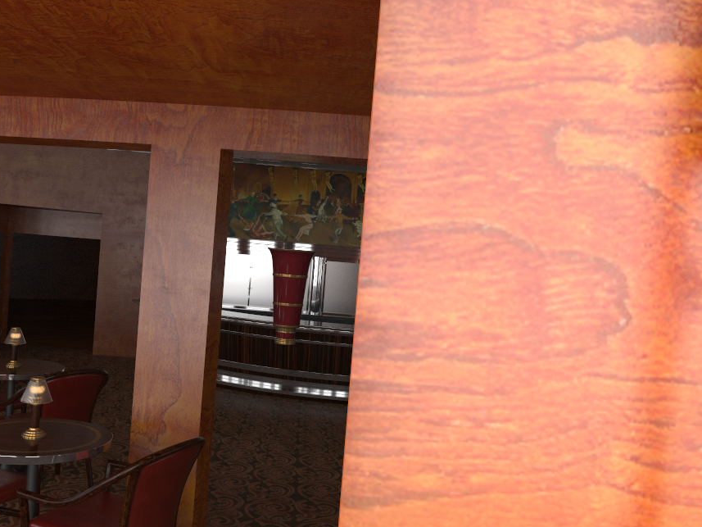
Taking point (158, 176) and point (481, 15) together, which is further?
point (158, 176)

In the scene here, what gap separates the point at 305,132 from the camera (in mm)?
3408

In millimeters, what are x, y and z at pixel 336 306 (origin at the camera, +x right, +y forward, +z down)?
(-270, 13185, 790)

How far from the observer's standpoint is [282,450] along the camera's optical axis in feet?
19.1

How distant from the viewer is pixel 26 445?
290 cm

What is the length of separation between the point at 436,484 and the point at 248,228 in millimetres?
12123

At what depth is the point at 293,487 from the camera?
194 inches

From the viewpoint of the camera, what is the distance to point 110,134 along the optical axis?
3478 mm

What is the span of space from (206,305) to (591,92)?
271 cm

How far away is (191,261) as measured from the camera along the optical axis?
3.44 m

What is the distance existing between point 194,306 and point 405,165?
2647 millimetres

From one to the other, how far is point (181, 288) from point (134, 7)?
5.27 ft

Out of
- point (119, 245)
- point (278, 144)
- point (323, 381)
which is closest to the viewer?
point (278, 144)

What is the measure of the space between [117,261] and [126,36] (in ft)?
34.9

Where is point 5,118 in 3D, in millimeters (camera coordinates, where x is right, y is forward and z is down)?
(-1710, 3558, -717)

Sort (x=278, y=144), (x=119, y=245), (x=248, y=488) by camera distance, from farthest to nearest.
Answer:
1. (x=119, y=245)
2. (x=248, y=488)
3. (x=278, y=144)

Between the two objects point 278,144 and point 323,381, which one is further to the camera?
point 323,381

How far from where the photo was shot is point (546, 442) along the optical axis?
3.09 feet

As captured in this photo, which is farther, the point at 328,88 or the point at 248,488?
the point at 248,488

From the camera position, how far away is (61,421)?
3326 millimetres

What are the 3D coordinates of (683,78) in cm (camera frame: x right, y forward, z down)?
(42, 94, -23)

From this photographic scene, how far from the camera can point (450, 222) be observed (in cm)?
94

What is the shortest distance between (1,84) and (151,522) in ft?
6.77
